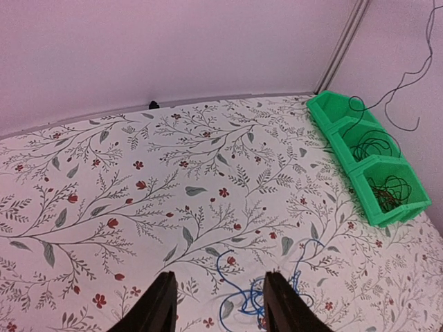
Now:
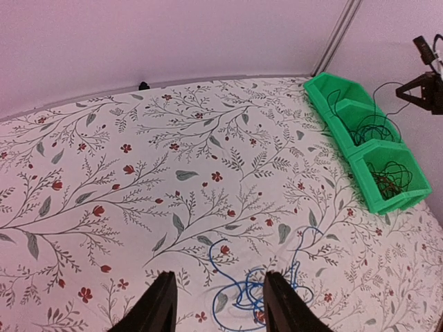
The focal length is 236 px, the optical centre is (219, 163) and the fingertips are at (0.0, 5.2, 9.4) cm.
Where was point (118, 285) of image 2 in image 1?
[130, 292]
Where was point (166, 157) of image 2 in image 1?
[176, 174]
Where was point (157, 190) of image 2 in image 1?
[168, 205]
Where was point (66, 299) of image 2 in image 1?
[81, 305]
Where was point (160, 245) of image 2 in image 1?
[170, 256]
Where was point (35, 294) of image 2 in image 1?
[51, 300]
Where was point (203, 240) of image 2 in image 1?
[211, 251]
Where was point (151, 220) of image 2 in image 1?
[163, 232]
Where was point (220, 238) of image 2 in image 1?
[227, 250]
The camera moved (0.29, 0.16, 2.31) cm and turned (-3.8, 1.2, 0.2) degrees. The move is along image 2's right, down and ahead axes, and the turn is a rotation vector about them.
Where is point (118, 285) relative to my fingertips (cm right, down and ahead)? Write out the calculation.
In image 1: (130, 292)
Lens distortion: too large to triangulate
Depth by eye ≈ 21.8 cm
Right of the camera ≈ -11.1 cm
Down from the camera ≈ 13.4 cm
Offset = (right, down, depth) - fingertips = (-11.1, 13.4, 21.8) - (0.0, 5.2, 9.4) = (-11.1, 8.2, 12.4) cm
Would closing now pinch that exact spot? no
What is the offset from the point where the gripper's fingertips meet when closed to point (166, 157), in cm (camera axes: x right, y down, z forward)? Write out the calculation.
In image 1: (176, 174)
Lens distortion: small
Without the rotation = (176, 174) rotated by (3.8, -1.2, -0.2) degrees = (171, 159)
Parallax in x = 171 - 166 = 5 px, too small to triangulate
Depth by eye ≈ 34.3 cm
Right of the camera ≈ -7.9 cm
Down from the camera ≈ -0.8 cm
Offset = (right, down, depth) - fingertips = (-7.9, -0.8, 34.3) - (0.0, 5.2, 9.4) = (-7.9, -6.0, 24.9) cm
Would closing now pinch that exact spot? no
